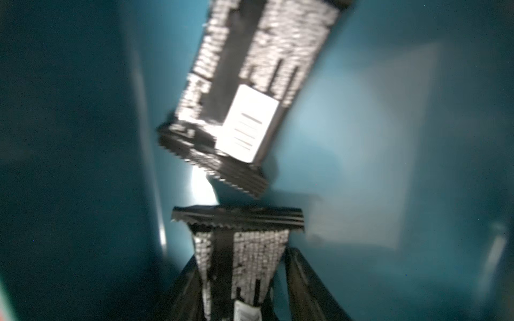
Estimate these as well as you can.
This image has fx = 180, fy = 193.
the black packet at column 239, row 267 lateral displacement from the gripper axis: 0.2 inches left
the black packet at column 239, row 267 depth (from camera): 3.0 inches
